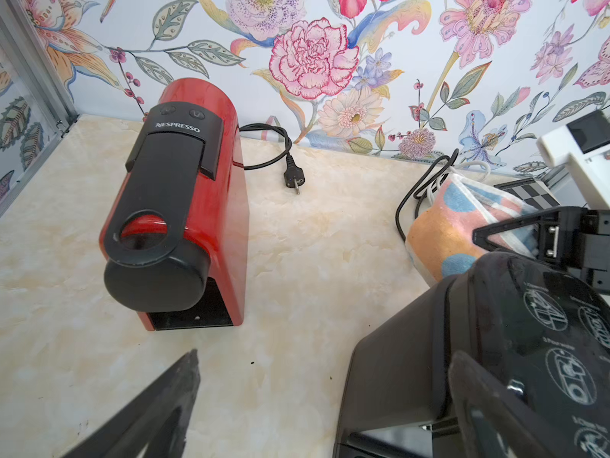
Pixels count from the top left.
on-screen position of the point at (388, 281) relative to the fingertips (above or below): Above.
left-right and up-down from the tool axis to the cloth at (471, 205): 15.9 cm to the right / 2.3 cm down.
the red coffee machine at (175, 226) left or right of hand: Left.
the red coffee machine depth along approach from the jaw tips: 8.0 cm.
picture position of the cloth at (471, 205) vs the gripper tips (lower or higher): Higher.
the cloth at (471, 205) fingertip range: 25.5 cm.
